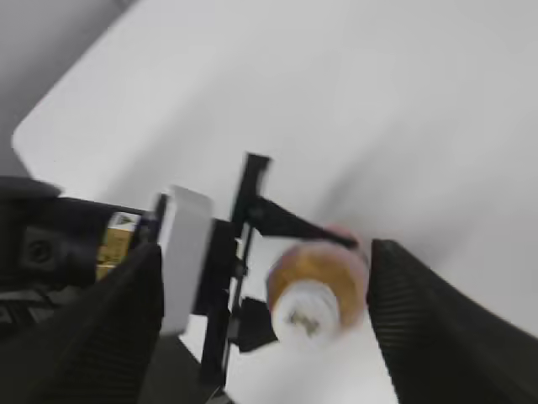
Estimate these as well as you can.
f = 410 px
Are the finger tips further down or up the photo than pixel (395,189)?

down

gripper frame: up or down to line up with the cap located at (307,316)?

down

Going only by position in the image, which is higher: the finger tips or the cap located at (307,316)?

the finger tips

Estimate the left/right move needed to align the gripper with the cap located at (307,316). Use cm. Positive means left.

-2.0

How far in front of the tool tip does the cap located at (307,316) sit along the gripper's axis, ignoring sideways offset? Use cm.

5.4

